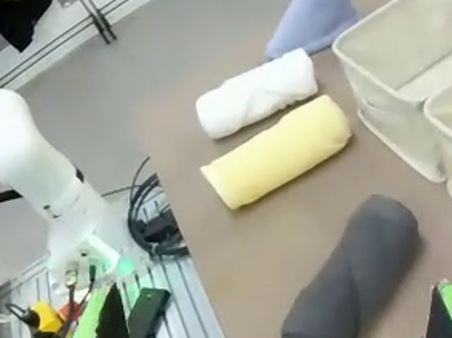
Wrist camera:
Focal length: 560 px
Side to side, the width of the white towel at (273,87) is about 3.2 in.
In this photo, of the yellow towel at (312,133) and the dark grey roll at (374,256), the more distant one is the yellow towel.
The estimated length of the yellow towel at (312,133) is 8.4 in.
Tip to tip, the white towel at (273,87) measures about 8.3 in.
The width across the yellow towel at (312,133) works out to 3.1 in.
